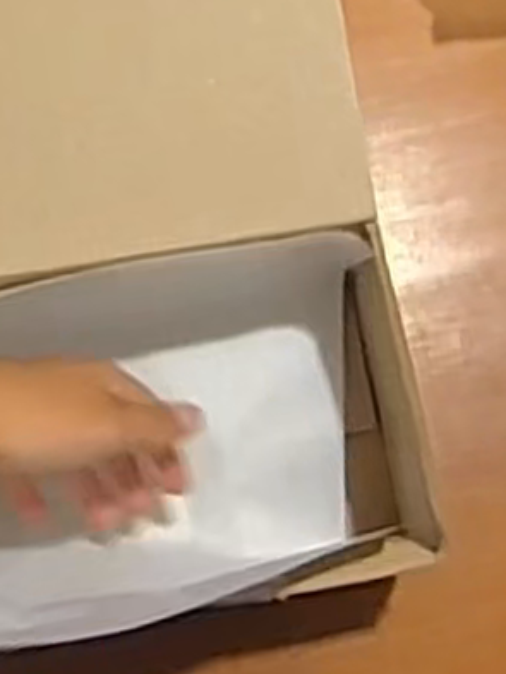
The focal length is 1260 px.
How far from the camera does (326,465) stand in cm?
59.0

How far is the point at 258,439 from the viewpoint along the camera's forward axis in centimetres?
58.7

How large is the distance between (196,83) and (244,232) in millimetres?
68

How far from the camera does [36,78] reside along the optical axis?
533 millimetres

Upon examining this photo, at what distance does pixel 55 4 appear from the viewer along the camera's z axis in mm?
529

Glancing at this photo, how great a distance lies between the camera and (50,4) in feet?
1.737

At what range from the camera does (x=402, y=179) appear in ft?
2.038

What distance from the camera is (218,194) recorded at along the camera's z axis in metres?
0.533

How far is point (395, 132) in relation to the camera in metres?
0.627

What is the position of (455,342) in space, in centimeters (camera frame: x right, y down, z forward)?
(9.7, 0.2, 61.3)

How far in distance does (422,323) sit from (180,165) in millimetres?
153

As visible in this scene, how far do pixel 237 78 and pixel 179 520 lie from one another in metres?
0.202

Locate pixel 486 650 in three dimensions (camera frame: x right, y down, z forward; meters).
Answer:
(0.103, 0.139, 0.579)

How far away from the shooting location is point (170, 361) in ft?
1.929

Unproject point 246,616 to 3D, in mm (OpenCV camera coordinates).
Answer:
(-3, 126, 583)

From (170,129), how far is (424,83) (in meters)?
0.161

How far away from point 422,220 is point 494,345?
0.070 metres
